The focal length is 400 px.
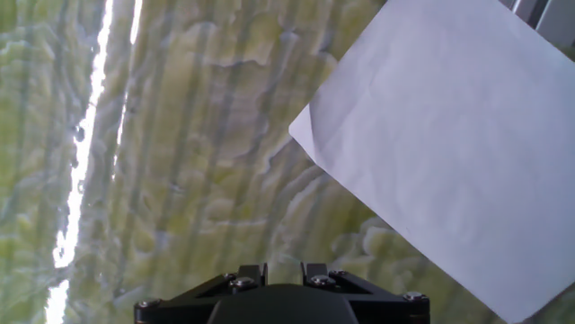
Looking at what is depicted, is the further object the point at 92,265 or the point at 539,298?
the point at 92,265

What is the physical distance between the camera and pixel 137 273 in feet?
1.591

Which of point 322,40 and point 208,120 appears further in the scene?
point 208,120

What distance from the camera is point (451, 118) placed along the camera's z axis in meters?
0.357

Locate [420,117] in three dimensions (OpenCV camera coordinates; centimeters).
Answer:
(11.6, -3.7, 36.4)

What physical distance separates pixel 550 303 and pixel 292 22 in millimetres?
355

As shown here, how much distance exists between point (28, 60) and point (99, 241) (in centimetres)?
21.8

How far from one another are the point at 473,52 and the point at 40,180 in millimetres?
485

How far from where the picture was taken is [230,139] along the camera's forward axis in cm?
41.4

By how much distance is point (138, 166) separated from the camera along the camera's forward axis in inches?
17.61

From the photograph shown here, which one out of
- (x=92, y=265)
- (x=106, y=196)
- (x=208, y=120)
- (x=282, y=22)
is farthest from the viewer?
(x=92, y=265)

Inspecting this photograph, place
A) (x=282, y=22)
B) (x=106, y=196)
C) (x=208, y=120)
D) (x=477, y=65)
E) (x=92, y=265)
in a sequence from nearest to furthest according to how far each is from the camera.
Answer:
1. (x=477, y=65)
2. (x=282, y=22)
3. (x=208, y=120)
4. (x=106, y=196)
5. (x=92, y=265)

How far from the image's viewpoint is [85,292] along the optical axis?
51.2 centimetres

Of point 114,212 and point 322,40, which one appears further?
point 114,212

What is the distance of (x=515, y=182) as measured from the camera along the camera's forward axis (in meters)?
0.358

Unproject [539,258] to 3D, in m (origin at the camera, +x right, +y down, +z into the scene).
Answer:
(0.228, 0.092, 0.372)

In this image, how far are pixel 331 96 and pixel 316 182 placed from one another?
0.282 feet

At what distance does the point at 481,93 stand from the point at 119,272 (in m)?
0.440

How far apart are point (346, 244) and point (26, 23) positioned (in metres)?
0.411

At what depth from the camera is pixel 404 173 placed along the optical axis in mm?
379

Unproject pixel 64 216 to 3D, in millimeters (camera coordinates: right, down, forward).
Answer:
(-271, 69, 489)

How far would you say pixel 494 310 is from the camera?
394mm

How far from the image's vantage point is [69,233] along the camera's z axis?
494mm
